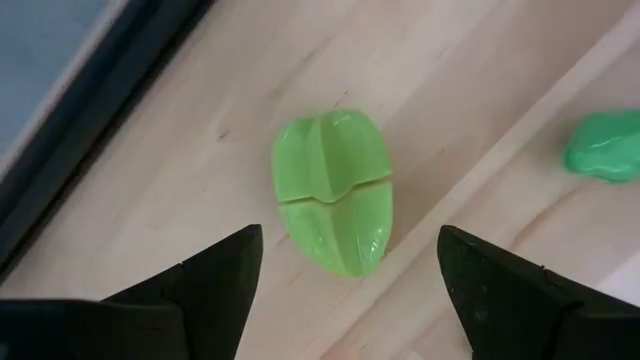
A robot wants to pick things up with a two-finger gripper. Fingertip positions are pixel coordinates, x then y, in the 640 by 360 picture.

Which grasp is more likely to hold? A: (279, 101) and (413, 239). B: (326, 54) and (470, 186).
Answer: A

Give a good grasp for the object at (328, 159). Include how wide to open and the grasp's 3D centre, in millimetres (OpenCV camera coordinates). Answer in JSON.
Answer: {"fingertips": [[256, 193], [409, 190]], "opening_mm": 70, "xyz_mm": [4, 4, 149]}

